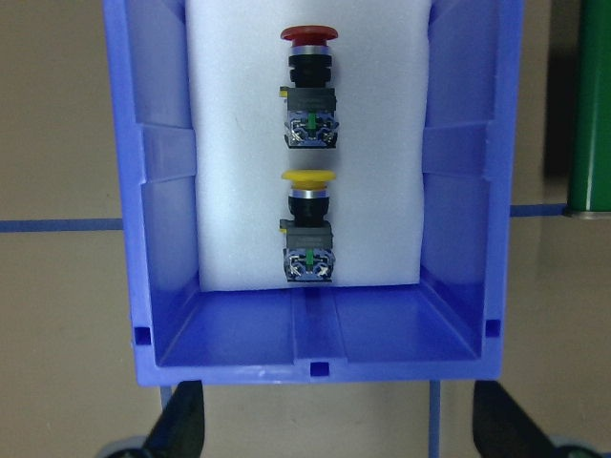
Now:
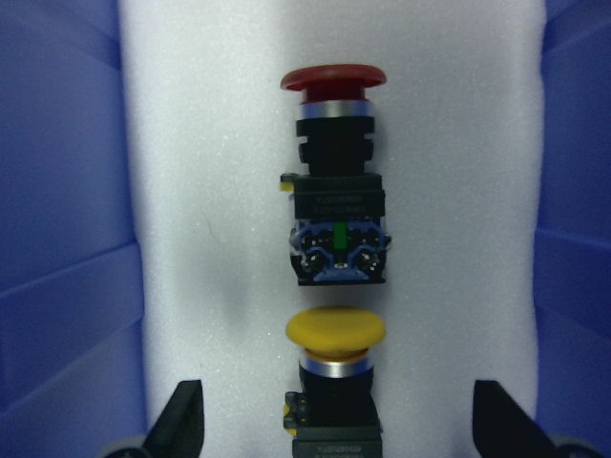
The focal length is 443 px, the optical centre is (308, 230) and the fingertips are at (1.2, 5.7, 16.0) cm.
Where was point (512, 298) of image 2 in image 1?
[410, 168]
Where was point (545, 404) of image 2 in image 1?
[426, 229]
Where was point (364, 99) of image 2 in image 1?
[326, 45]
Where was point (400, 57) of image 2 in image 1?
[348, 23]
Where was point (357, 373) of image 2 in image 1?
[320, 197]
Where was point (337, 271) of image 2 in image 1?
[310, 141]
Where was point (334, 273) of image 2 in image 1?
[308, 142]
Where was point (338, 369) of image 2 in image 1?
[309, 194]
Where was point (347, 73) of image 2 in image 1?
[316, 31]
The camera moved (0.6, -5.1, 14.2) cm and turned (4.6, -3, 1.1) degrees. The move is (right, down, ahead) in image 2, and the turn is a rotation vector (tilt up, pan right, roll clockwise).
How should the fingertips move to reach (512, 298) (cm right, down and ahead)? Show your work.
Same point in image 1: (410, 168)
Lens distortion: small
Without the rotation = (410, 168) rotated by (-4.6, 3, -1.1) degrees = (433, 201)
Disparity in y = 201 - 298 = -97 px
Pixels from centre = 201 - 230 = -29 px
Depth = (focal length * move down - pixels from centre * move ahead) / disparity = (443 * (-5.1) - (-29) * 14.2) / (-97) = (-2259.3 - (-411.8)) / (-97) = -1847.5 / (-97) = 19.0 cm
Right of the camera = (x - centre x) * depth / focal length = (512 - 308) * 19.0 / 443 = 8.7 cm
Down from the camera = (y - centre y) * depth / focal length = (298 - 230) * 19.0 / 443 = 2.9 cm
From the fingertips = (right, down, depth) - fingertips = (8.7, 2.9, 19.0) - (1.2, 5.7, 16.0) = (7.5, -2.8, 3.0) cm
Would the fingertips close on that exact spot? no
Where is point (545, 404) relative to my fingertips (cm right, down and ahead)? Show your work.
Same point in image 1: (426, 229)
Lens distortion: small
Without the rotation = (426, 229) rotated by (-4.6, 3, -1.1) degrees = (452, 262)
Disparity in y = 262 - 404 = -142 px
Pixels from centre = 262 - 230 = 32 px
Depth = (focal length * move down - pixels from centre * move ahead) / disparity = (443 * (-5.1) - 32 * 14.2) / (-142) = (-2259.3 - 454.4) / (-142) = -2713.7 / (-142) = 19.1 cm
Right of the camera = (x - centre x) * depth / focal length = (545 - 308) * 19.1 / 443 = 10.2 cm
Down from the camera = (y - centre y) * depth / focal length = (404 - 230) * 19.1 / 443 = 7.5 cm
From the fingertips = (right, down, depth) - fingertips = (10.2, 7.5, 19.1) - (1.2, 5.7, 16.0) = (9.0, 1.8, 3.1) cm
Would the fingertips close on that exact spot? no
